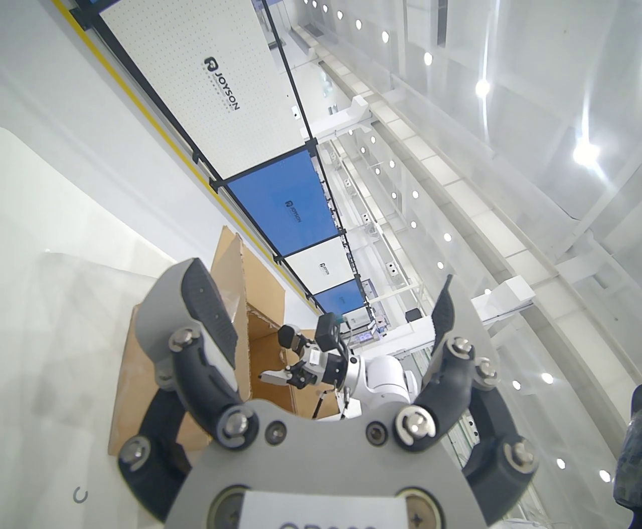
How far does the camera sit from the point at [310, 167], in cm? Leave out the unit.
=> 270.6
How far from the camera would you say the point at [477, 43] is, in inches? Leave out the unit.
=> 163.1
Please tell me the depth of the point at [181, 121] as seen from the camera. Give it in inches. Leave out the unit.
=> 79.4
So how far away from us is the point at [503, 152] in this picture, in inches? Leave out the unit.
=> 188.0
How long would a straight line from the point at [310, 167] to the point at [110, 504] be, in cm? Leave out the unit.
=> 281.9
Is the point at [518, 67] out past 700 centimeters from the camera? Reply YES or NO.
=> NO.
